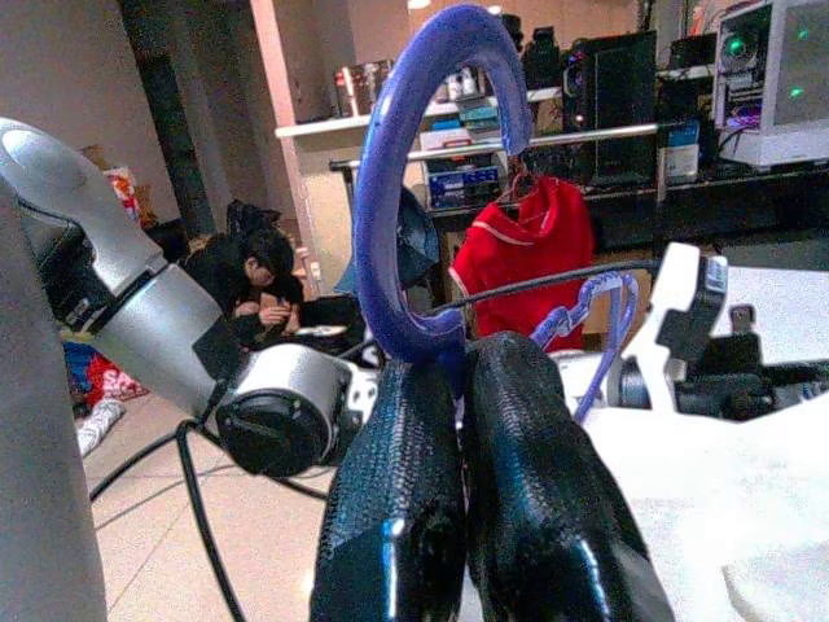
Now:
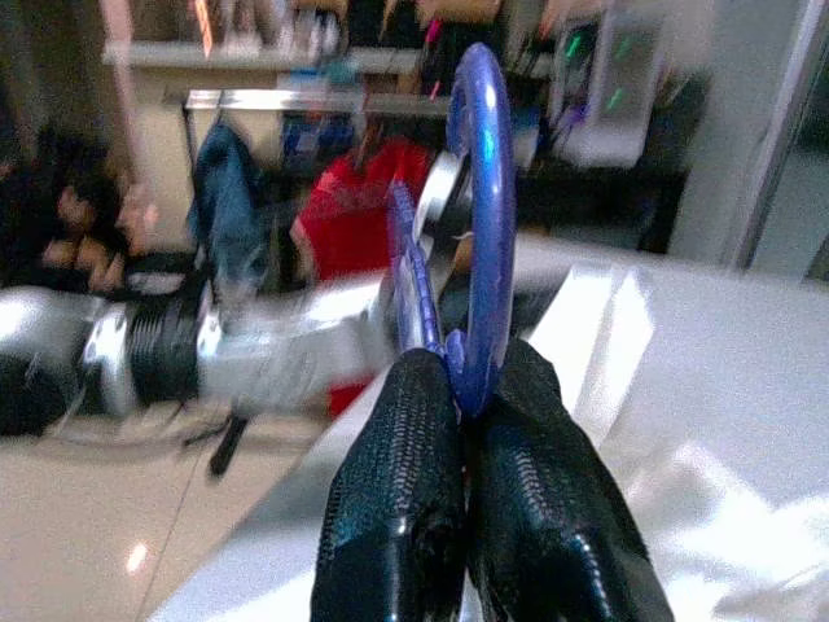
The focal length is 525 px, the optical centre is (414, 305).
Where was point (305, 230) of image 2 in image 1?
[458, 273]
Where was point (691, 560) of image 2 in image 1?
out of view
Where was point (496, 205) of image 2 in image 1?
moved
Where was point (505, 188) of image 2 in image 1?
moved
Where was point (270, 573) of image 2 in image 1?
out of view
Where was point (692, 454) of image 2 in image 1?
out of view
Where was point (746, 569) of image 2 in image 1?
out of view
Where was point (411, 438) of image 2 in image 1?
on the gripper
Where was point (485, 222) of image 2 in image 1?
moved
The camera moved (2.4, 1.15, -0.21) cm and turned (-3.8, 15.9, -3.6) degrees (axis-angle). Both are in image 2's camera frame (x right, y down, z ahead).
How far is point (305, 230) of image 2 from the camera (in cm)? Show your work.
Match in image 1: (458, 273)
Lens distortion: small
Without the rotation = (458, 273) rotated by (3.8, -15.9, 3.6) degrees = (314, 235)
Parallax in x = 314 − 305 = 9 px, too small to triangulate
Depth ≈ 112.3 cm
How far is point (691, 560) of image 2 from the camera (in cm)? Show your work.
Match in image 1: out of view, so can't triangulate
Depth ≈ 28.5 cm
